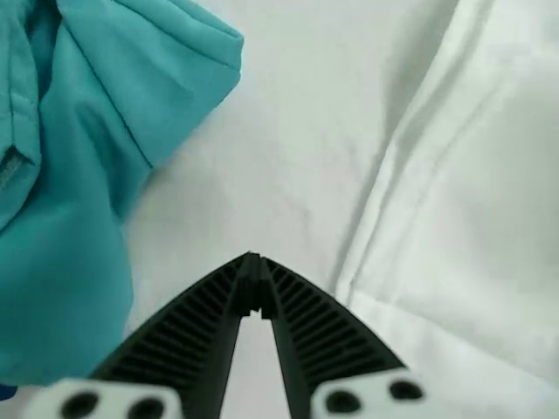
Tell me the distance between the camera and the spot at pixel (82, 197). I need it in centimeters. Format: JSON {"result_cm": 12.9}
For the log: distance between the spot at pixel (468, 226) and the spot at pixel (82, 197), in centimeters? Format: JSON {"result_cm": 14.4}
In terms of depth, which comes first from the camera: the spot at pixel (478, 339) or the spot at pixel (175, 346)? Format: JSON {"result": "spot at pixel (175, 346)"}
